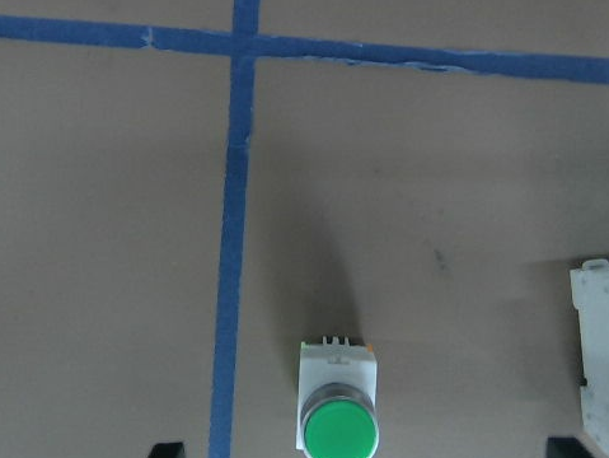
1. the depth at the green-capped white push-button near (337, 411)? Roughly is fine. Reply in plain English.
From the look of it, the green-capped white push-button near (337, 411) is 197 millimetres from the camera.
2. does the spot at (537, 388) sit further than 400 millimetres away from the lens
No.
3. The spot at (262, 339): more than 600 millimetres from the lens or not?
No.
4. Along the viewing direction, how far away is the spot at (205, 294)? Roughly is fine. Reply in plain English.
From the look of it, the spot at (205, 294) is 258 millimetres from the camera.
